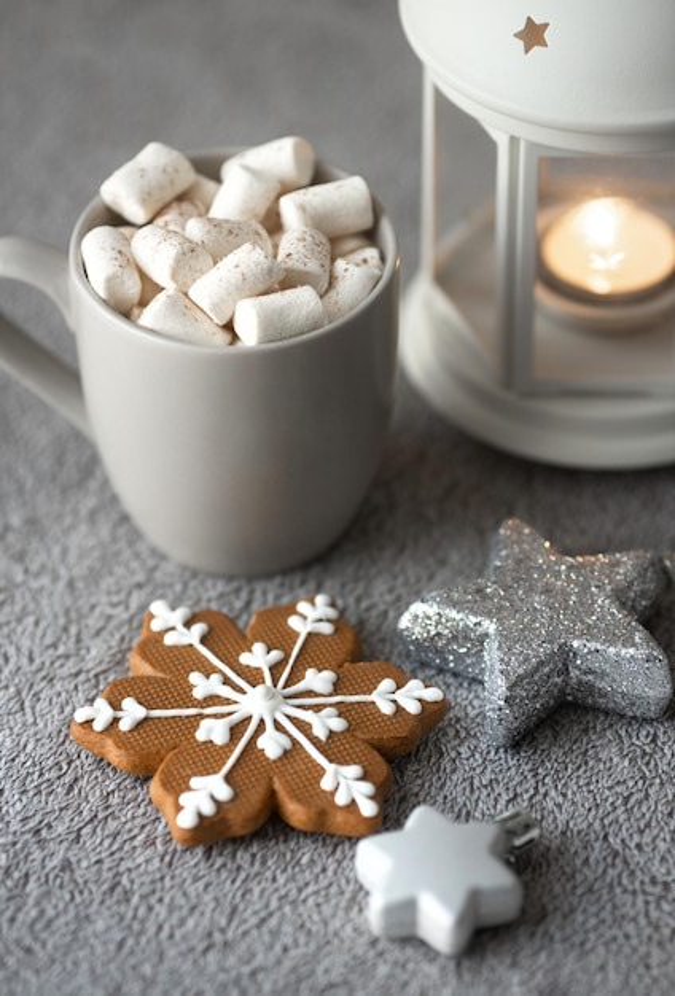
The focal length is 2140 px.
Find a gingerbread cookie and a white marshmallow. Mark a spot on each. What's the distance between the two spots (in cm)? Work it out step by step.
Gingerbread cookie: at (258, 719), depth ≈ 54.8 cm
White marshmallow: at (236, 280), depth ≈ 54.9 cm
Difference across the image ≈ 11.3 cm
Depth difference = 54.9 - 54.8 = 0.1 cm
Total distance = √(difference across the image² + depth difference²) = √(11.3² + 0.1²) = 11.3 cm
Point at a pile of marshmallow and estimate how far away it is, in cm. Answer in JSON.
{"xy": [234, 245], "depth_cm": 56.7}
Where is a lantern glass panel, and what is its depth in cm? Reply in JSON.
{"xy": [460, 221], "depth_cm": 63.6}
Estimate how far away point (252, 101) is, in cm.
77.7
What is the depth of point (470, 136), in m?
0.593
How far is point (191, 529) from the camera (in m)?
0.589
